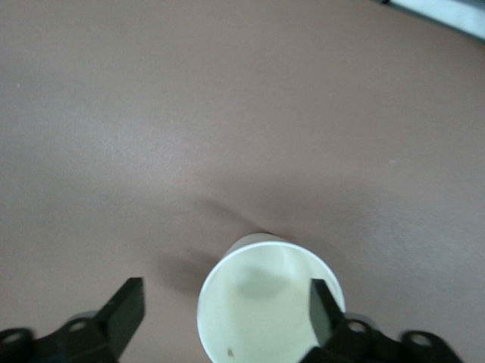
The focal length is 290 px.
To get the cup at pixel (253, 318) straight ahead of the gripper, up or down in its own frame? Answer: down
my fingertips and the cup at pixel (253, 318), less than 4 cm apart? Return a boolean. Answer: false
